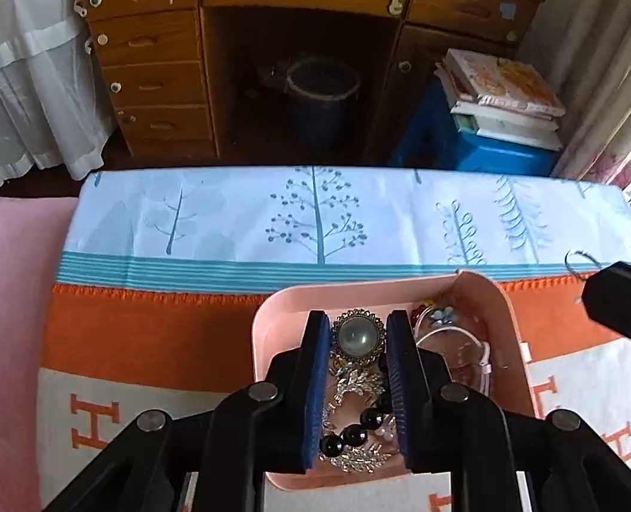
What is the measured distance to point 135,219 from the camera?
303 mm

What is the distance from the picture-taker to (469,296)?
260 mm

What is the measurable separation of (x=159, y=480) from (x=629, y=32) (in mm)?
810

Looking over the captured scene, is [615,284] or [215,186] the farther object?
[215,186]

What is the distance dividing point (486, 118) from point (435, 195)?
1.458 ft

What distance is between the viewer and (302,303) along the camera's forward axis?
255 millimetres

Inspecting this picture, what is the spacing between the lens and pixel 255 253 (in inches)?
11.66

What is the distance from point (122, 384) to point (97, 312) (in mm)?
63

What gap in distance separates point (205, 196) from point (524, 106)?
0.641 metres

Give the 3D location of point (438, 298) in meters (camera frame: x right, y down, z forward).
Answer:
(0.096, 0.035, 0.276)

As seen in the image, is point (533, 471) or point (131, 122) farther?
point (131, 122)

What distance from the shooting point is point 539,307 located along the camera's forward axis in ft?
0.933

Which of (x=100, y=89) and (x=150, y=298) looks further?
(x=100, y=89)

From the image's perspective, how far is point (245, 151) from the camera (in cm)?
121.1

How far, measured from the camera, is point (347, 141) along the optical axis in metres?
1.226

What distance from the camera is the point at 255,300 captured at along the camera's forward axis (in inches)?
10.86

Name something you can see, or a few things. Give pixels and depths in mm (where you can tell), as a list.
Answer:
- pearl brooch (358, 337): 126 mm
- pink box (268, 334)
- pink tray (497, 304): 239 mm

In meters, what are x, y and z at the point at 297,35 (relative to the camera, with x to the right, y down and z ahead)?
(-0.077, -0.757, 1.104)
